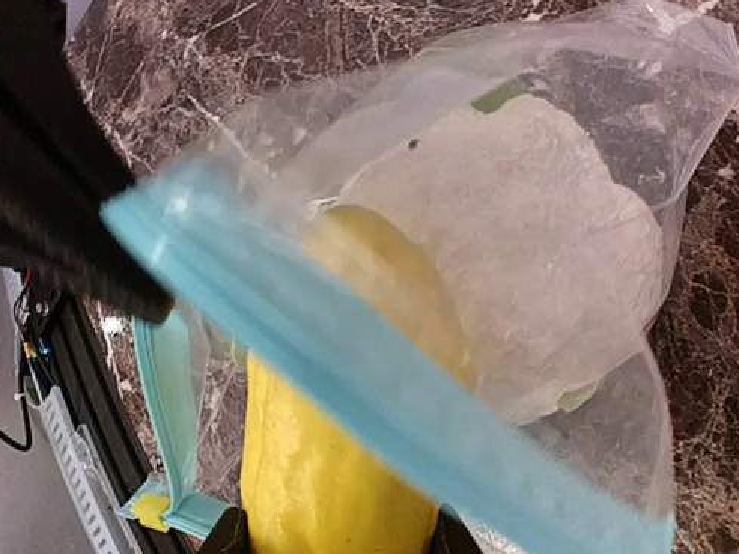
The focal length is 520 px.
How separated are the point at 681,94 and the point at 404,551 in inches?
7.09

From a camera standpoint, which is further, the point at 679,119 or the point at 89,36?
the point at 89,36

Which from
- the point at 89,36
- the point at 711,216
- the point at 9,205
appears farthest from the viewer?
the point at 89,36

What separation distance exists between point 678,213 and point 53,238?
185 millimetres

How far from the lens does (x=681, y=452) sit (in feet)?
0.505

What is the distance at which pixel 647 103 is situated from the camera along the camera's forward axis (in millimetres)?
168

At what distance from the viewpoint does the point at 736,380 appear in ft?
0.479

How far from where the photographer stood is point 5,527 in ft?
1.473

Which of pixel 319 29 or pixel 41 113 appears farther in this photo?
pixel 319 29

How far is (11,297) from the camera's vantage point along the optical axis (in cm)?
44.6

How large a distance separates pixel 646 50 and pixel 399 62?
0.367 ft

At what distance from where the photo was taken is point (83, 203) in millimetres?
68

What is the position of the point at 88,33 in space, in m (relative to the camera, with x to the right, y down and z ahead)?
(-0.276, -0.241, 0.418)

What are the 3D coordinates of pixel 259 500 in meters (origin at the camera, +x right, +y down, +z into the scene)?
(-0.017, 0.037, 0.077)

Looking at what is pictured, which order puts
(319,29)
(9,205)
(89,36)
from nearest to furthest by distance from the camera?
(9,205) < (319,29) < (89,36)

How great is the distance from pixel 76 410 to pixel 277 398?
367 mm

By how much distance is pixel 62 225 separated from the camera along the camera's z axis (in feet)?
0.214

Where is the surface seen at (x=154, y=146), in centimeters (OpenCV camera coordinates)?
(-14.7, -8.9, 32.5)

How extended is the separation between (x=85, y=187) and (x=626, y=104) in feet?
0.598

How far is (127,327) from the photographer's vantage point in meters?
0.322

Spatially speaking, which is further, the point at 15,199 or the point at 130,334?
the point at 130,334

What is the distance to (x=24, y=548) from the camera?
0.416 m

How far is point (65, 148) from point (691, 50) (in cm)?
20.5
